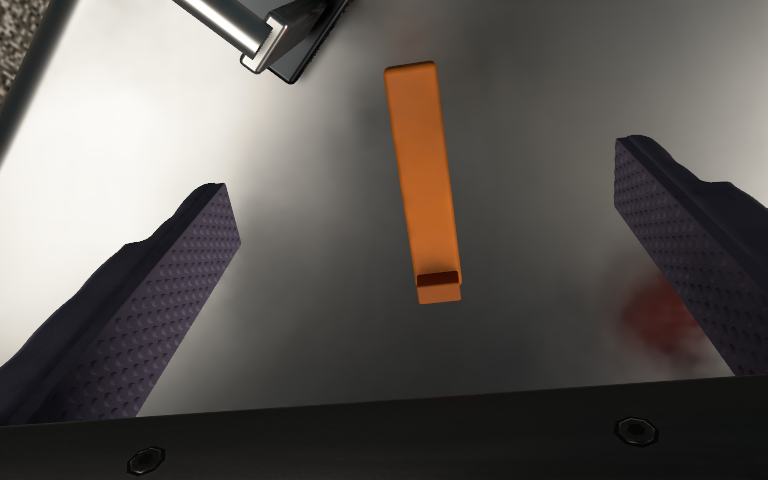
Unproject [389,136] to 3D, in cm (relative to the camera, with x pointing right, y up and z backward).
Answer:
(0.3, 4.9, -29.2)

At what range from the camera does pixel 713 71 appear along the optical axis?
0.270 metres

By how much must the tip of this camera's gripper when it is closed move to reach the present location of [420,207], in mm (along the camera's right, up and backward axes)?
(2, -4, -17)

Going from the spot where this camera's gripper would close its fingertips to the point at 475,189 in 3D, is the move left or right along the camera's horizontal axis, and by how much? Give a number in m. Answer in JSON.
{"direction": "right", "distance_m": 0.034}

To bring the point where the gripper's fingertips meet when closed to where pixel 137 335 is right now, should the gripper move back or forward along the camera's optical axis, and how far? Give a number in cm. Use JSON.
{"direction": "back", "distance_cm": 6.5}

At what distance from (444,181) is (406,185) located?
0.045ft

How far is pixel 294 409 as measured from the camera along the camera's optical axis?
0.264ft

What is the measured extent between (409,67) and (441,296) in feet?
0.274

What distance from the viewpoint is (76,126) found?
299 mm

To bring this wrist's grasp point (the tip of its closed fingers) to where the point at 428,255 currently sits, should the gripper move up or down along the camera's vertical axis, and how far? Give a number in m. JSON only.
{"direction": "down", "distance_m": 0.022}

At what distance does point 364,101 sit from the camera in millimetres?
285

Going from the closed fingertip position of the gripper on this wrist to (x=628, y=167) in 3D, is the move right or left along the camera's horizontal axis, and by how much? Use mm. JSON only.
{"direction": "right", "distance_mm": 61}

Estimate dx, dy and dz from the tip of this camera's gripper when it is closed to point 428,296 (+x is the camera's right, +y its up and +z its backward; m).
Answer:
(0.005, -0.037, -0.022)

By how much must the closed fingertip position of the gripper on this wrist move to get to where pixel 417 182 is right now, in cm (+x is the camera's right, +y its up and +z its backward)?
(0.1, 0.5, -1.3)

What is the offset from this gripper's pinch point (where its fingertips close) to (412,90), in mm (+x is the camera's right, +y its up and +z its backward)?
(-2, 35, 1)

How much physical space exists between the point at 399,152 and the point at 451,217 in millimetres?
31

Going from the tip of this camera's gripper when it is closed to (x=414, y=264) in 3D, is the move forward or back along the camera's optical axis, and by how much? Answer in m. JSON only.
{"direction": "forward", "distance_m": 0.028}

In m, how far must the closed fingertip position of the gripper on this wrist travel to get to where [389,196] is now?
0.098

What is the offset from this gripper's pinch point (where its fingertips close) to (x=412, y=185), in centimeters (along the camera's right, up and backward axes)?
(-0.1, 0.4, -1.3)

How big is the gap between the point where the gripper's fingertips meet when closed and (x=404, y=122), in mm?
25
